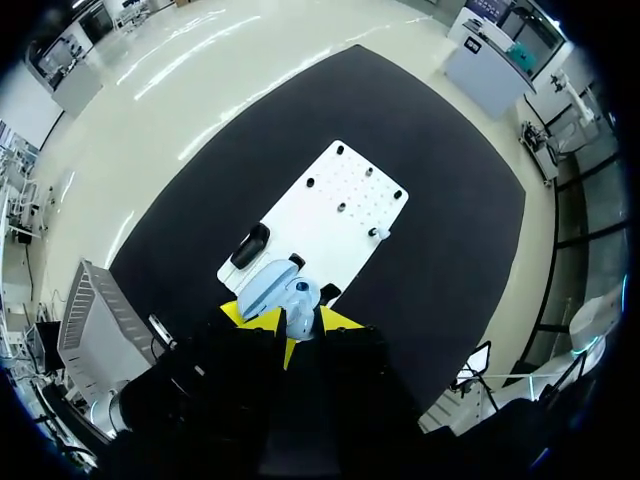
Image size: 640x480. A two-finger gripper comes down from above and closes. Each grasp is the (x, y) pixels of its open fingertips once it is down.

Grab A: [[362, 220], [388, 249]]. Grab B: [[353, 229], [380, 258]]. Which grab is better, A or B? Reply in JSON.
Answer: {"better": "A", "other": "misses"}

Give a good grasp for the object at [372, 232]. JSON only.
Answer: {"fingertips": [[374, 215], [378, 255]]}

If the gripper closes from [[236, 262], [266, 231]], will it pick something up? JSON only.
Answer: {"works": false, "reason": "too_narrow"}

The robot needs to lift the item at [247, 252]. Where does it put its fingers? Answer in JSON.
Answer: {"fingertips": [[241, 239], [267, 259]]}

